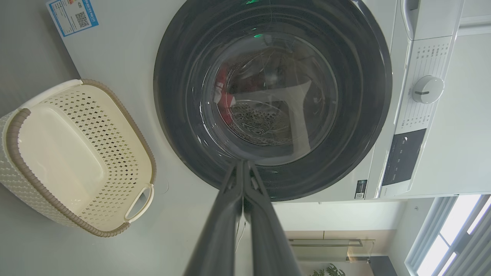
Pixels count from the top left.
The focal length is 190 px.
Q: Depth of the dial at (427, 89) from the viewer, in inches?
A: 12.4 inches.
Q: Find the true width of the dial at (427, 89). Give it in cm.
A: 5.0 centimetres.
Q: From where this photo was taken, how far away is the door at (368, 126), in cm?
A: 33.1 centimetres.
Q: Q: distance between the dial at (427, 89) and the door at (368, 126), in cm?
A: 12.2 centimetres.
